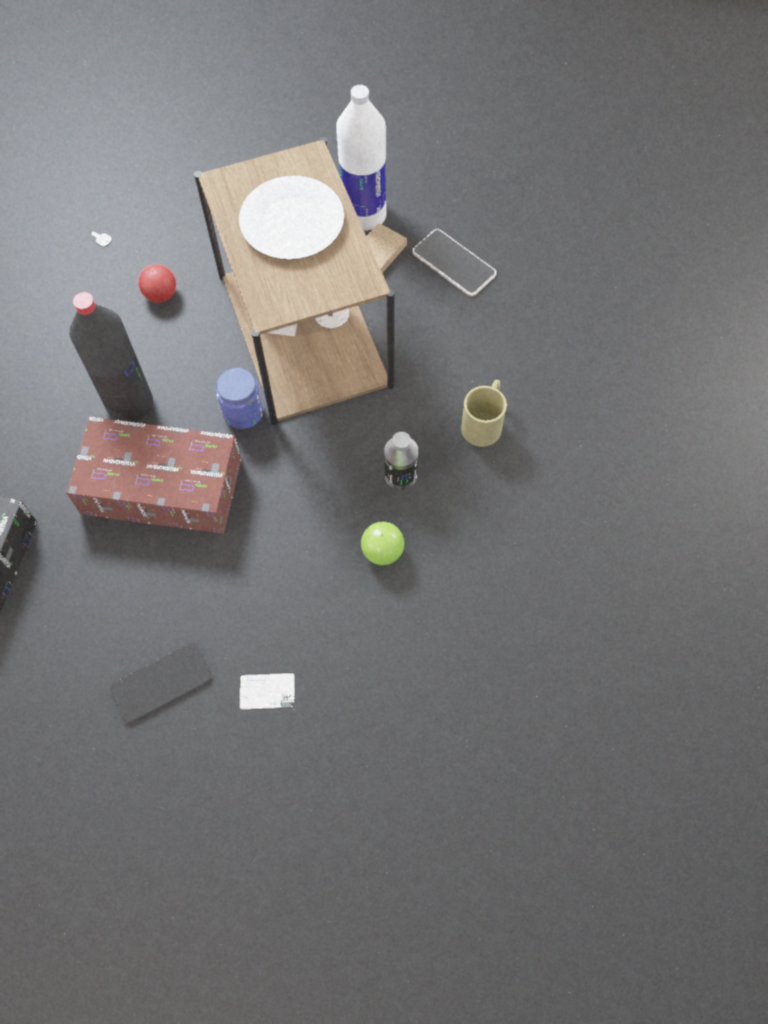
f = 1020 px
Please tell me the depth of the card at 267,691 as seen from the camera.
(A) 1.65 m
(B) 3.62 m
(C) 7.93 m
A
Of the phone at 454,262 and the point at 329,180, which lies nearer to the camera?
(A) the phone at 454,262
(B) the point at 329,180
B
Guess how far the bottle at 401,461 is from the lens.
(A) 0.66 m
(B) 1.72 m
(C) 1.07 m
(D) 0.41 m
B
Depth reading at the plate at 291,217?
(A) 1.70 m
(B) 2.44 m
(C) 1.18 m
A
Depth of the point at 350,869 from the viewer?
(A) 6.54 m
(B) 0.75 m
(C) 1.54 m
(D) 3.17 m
C
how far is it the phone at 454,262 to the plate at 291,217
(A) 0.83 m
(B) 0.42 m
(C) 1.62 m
B
